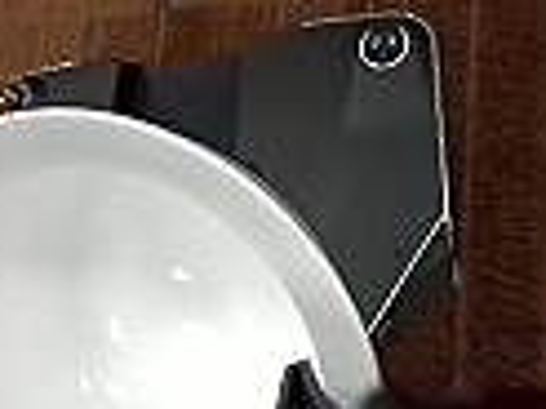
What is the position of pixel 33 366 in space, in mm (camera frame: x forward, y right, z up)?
(163, -98, -66)

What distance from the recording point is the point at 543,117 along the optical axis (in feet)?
2.14

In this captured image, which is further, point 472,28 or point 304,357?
point 472,28

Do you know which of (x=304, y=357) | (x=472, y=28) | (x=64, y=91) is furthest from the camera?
(x=472, y=28)

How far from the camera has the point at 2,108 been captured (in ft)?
1.99

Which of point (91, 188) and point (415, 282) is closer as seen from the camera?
point (91, 188)

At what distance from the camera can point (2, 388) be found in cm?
16.1

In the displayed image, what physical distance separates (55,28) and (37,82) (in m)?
0.47

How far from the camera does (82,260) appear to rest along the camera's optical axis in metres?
0.16

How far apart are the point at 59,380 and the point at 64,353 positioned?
0.034 ft

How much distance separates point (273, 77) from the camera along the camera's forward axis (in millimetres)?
477

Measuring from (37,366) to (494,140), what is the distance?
2.312 ft

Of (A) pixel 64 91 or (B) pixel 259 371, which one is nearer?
(B) pixel 259 371

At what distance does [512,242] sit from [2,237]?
2.251ft

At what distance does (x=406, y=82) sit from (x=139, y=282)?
14.35 inches

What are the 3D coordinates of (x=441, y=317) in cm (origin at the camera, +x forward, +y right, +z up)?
(64.9, 27.2, -18.3)

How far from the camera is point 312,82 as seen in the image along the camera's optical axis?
0.46m

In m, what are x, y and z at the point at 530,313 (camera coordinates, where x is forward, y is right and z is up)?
(0.619, 0.396, -0.168)

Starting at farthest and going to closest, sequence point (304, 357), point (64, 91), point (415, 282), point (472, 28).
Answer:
1. point (472, 28)
2. point (64, 91)
3. point (415, 282)
4. point (304, 357)

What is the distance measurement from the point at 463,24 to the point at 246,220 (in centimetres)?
73.5

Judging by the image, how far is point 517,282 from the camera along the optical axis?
629mm

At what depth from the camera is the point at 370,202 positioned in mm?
411

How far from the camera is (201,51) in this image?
847 mm
